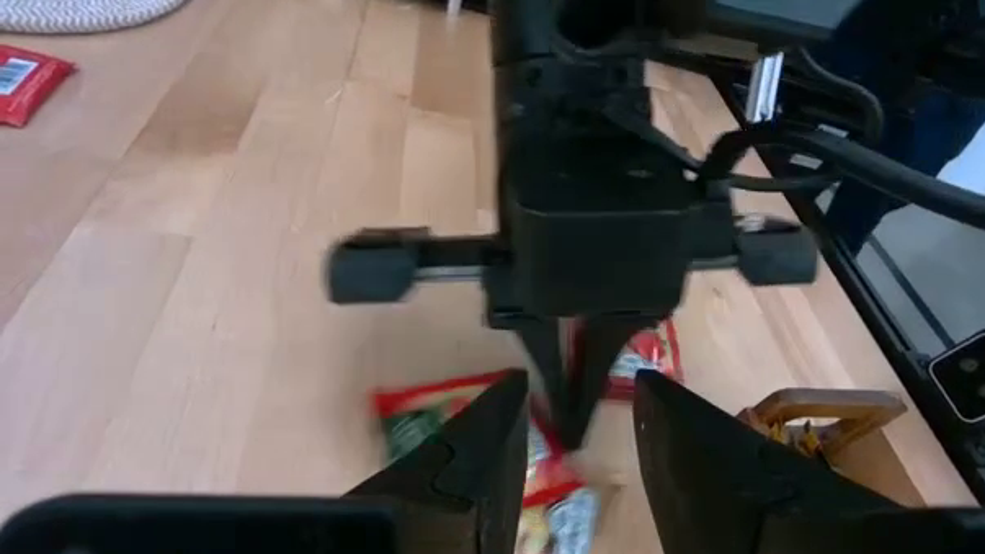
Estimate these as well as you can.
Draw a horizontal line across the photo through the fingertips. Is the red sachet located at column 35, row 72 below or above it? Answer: Above.
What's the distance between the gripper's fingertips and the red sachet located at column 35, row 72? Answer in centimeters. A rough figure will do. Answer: 36 cm.
